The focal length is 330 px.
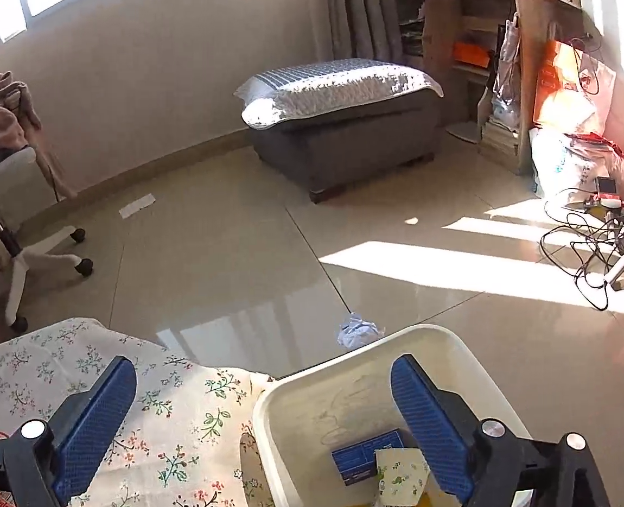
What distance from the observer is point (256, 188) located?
4.088ft

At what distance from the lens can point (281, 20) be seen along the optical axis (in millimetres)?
1364

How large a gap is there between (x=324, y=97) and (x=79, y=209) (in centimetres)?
141.6

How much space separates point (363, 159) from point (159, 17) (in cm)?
117.6

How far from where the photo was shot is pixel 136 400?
30.2 cm

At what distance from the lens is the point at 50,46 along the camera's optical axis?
3.291 ft

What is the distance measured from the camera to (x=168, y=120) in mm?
1477

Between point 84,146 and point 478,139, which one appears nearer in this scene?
point 478,139

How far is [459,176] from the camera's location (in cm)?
111.8

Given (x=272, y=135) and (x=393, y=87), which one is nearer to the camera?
(x=393, y=87)

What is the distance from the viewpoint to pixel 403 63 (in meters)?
1.434

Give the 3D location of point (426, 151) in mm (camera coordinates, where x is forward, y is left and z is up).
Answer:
(1175, -438, 384)

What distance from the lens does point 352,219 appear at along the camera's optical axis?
0.986m

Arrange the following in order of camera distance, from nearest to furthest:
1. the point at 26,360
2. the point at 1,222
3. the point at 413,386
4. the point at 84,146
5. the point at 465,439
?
the point at 465,439
the point at 413,386
the point at 26,360
the point at 1,222
the point at 84,146

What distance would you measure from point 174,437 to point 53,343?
29.0 centimetres

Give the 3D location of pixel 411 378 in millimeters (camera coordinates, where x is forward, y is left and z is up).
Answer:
(99, -33, -39)

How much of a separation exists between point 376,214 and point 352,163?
0.643ft

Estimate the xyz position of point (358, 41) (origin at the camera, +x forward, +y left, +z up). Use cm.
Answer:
(136.1, -25.6, 100.6)

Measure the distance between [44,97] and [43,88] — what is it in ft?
0.166

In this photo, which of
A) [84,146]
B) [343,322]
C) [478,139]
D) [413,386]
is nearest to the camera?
[413,386]

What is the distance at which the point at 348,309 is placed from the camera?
28.46 inches

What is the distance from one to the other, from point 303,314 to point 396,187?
23.53 inches

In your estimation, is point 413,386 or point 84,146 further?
point 84,146
